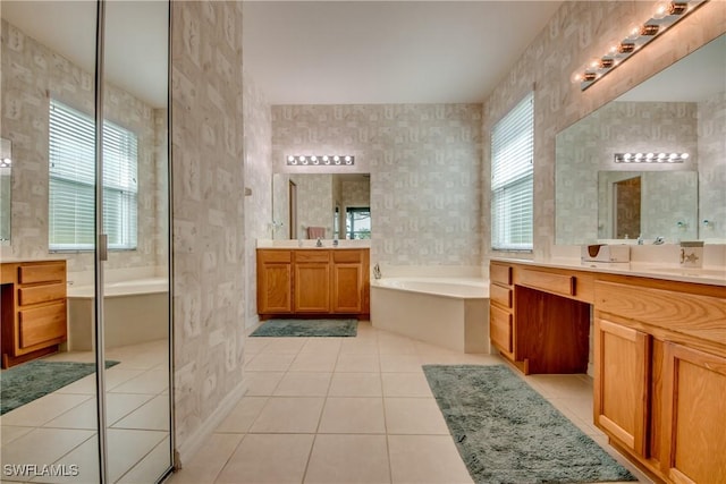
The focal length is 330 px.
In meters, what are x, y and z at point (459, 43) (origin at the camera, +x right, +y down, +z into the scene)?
(0.88, -1.80, 2.98)

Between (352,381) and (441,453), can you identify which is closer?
(441,453)

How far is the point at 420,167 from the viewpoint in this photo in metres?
4.32

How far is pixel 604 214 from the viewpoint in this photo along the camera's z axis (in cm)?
215

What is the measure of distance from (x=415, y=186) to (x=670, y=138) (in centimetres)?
277

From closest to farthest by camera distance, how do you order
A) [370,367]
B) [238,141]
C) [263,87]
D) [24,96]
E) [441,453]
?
[24,96] → [441,453] → [238,141] → [370,367] → [263,87]

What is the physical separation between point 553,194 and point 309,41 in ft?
8.15

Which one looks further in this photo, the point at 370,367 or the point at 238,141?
the point at 370,367

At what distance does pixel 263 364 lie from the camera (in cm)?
250

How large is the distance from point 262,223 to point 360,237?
4.09 feet

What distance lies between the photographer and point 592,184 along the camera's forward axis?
2.24 meters

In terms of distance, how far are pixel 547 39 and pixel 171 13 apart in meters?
2.83

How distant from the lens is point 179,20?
1.34 m

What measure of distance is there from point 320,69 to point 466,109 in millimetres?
2006

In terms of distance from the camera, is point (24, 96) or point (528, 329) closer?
point (24, 96)

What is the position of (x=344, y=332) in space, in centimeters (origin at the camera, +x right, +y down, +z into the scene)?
(-19, 93, 337)

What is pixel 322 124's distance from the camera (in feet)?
14.2

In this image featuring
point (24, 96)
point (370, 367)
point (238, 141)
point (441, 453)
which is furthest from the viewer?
point (370, 367)

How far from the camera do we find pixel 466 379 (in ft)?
7.22

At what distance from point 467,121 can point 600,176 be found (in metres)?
2.43

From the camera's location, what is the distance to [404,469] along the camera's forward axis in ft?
4.34

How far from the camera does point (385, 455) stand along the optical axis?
142 cm

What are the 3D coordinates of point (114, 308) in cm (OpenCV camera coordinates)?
(-79, 21, 104)
